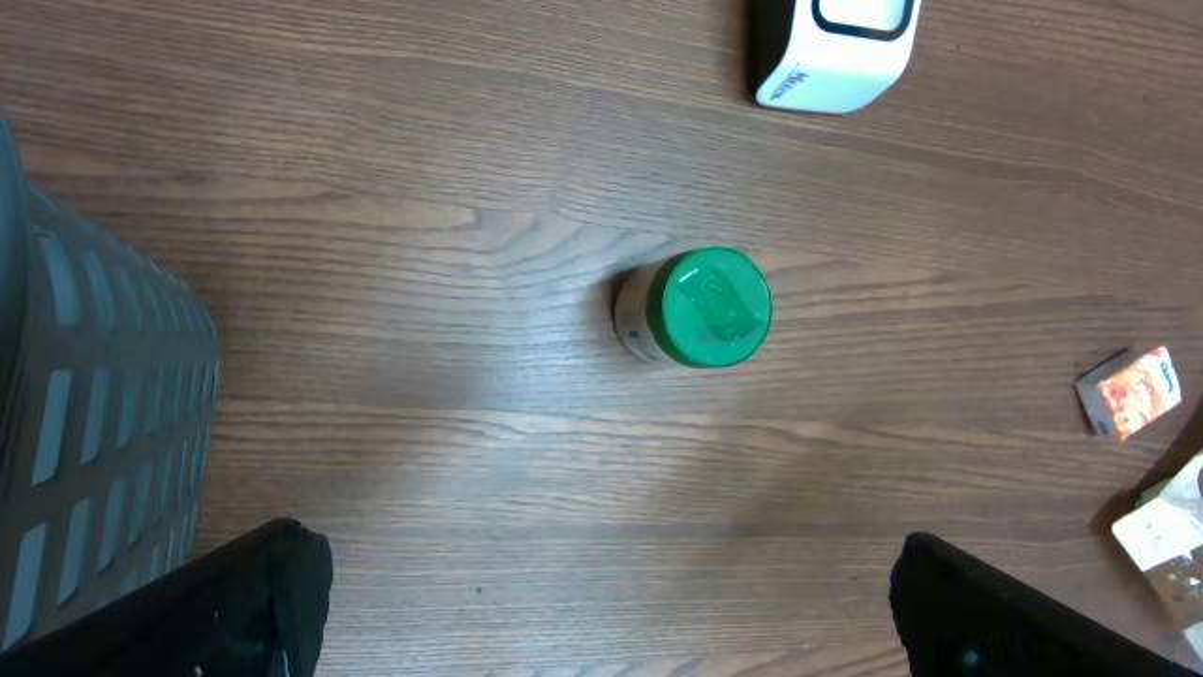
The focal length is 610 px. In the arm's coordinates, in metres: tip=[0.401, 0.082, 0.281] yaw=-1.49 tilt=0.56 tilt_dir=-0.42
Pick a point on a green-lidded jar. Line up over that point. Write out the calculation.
Green-lidded jar: pixel (696, 299)
Spot straight below the gripper: (464, 406)
Gap right in the image ≈ 0.112 m
Gap up in the image ≈ 0.061 m
Image right, in the arm's axes = (cos(yaw), sin(yaw)) = (cos(-1.49), sin(-1.49)) = (0.081, -0.997)
Image up, in the arm's axes = (-sin(yaw), cos(yaw)) = (0.997, 0.081)
Move = gap right * image right + gap up * image up = 0.112 * (0.081, -0.997) + 0.061 * (0.997, 0.081) = (0.070, -0.107) m
New position = tip + move = (0.401, 0.082) + (0.070, -0.107) = (0.471, -0.025) m
Length of the move = sqrt(0.070^2 + (-0.107)^2) = 0.128 m
Lined up to begin with (within 0.02 m)? 0.128 >= 0.02, so no
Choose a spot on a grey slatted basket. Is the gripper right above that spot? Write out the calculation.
Grey slatted basket: pixel (109, 348)
Spot straight below the gripper: (464, 406)
Gap right in the image ≈ -0.113 m
Gap up in the image ≈ 0.032 m
Image right, in the arm's axes = (cos(yaw), sin(yaw)) = (cos(-1.49), sin(-1.49)) = (0.081, -0.997)
Image up, in the arm's axes = (-sin(yaw), cos(yaw)) = (0.997, 0.081)
Move = gap right * image right + gap up * image up = -0.113 * (0.081, -0.997) + 0.032 * (0.997, 0.081) = (0.023, 0.115) m
New position = tip + move = (0.401, 0.082) + (0.023, 0.115) = (0.424, 0.197) m
Length of the move = sqrt(0.023^2 + 0.115^2) = 0.117 m
Lined up (within 0.02 m)? 0.117 >= 0.02, so no
